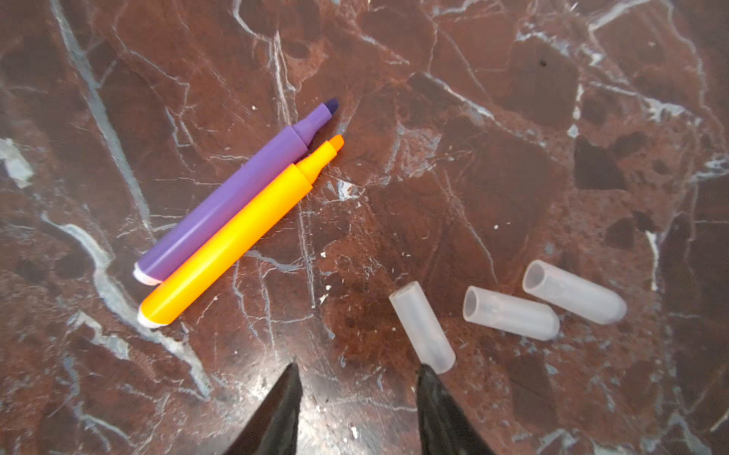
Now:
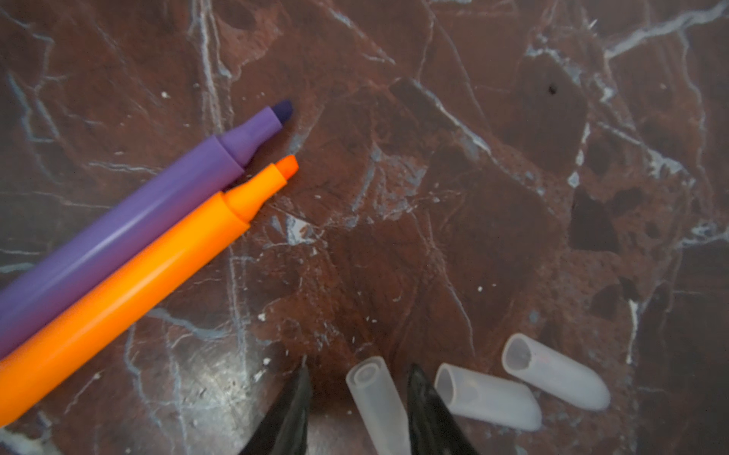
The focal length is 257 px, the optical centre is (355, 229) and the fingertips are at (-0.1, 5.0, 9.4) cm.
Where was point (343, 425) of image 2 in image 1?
[389, 338]
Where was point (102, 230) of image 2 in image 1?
[217, 197]
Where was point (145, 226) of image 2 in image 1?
[245, 191]
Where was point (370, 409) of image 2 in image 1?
[411, 321]
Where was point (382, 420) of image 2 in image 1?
[419, 327]
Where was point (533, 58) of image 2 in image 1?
[523, 41]
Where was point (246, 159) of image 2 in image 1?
[309, 141]
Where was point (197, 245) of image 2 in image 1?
[280, 199]
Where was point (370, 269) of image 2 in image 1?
[401, 215]
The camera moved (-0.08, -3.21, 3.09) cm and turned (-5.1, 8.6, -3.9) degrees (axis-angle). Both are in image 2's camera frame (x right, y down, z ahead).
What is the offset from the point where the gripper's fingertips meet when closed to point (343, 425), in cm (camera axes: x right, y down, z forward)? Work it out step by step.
In image 1: (389, 338)
Lens distortion: small
With the camera's turn undone = (389, 338) rotated by (5.1, -8.6, 3.9) degrees = (343, 312)
Shift in y = 312 - 425 = -113 px
Pixels from centre = 312 - 229 = 83 px
Depth = (focal length * move down - pixels from centre * move ahead) / shift = (257 * (-3.21) - 83 * 3.09) / (-113) = (-824.97 - 256.47) / (-113) = -1081.44 / (-113) = 9.6 cm
Right of the camera ≈ -0.4 cm
Down from the camera ≈ 6.8 cm
Offset = (right, down, depth) - fingertips = (-0.4, 6.8, 9.6) - (-0.1, 5.0, 9.4) = (-0.3, 1.8, 0.2) cm
Between the fingers? maybe
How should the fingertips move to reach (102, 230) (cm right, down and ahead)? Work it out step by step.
In image 1: (217, 197)
Lens distortion: small
With the camera's turn undone = (217, 197) rotated by (5.1, -8.6, 3.9) degrees = (163, 157)
Shift in y = 157 - 230 = -73 px
Pixels from centre = 157 - 229 = -72 px
Depth = (focal length * move down - pixels from centre * move ahead) / shift = (257 * (-3.21) - (-72) * 3.09) / (-73) = (-824.97 - (-222.48)) / (-73) = -602.49 / (-73) = 8.3 cm
Right of the camera = (x - centre x) * depth / focal length = (102 - 355) * 8.3 / 257 = -8.2 cm
Down from the camera = (y - centre y) * depth / focal length = (230 - 229) * 8.3 / 257 = 0.0 cm
Offset = (right, down, depth) - fingertips = (-8.2, 0.0, 8.3) - (-0.1, 5.0, 9.4) = (-8.1, -5.0, -1.1) cm
Between the fingers? no
